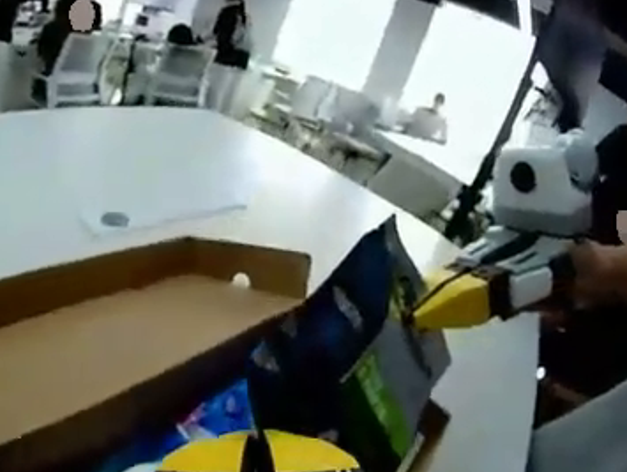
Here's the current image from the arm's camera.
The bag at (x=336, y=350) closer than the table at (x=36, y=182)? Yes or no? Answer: yes
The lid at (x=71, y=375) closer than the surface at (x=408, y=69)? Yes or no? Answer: yes
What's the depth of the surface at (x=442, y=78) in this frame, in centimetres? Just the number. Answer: 440
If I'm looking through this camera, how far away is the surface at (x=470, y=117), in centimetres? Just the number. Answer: 428
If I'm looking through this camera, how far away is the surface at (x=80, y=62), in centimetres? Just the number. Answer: 201
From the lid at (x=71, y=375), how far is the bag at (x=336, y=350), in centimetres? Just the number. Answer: 15
